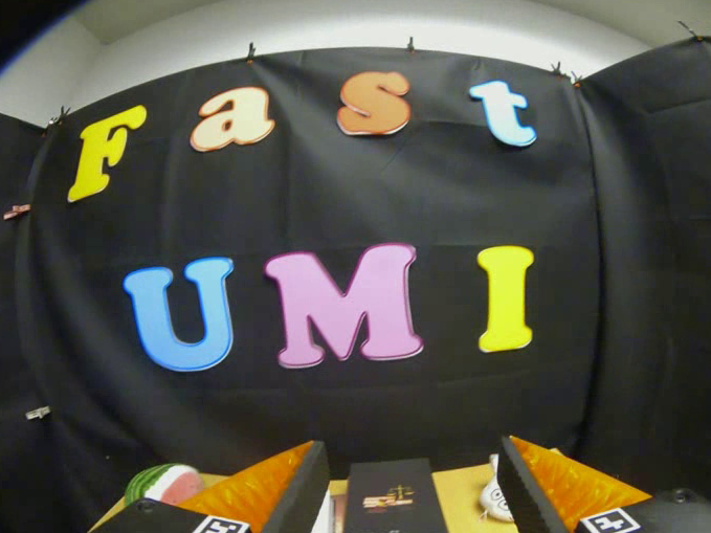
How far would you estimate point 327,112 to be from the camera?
87.0 centimetres

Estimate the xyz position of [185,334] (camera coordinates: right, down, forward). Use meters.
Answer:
(-0.452, 0.185, 0.810)

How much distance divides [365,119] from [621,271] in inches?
35.16

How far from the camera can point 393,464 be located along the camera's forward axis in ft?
1.901

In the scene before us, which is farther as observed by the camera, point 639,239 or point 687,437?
point 639,239

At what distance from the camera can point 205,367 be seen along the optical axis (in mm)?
805

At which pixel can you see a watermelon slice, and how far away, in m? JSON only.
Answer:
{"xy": [163, 485], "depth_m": 0.500}

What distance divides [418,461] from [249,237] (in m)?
0.704

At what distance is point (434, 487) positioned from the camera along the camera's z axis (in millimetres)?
475

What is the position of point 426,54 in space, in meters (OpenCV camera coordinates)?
(0.184, -0.801, 0.899)

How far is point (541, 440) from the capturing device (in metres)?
0.808

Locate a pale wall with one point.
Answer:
[362, 8]

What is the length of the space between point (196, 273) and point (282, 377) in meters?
0.373

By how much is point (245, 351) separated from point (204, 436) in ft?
1.071

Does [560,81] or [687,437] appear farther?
[560,81]

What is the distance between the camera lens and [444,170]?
2.851ft

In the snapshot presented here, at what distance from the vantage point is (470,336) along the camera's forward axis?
2.726 feet

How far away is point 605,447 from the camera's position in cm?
73.8

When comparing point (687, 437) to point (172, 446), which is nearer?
point (687, 437)
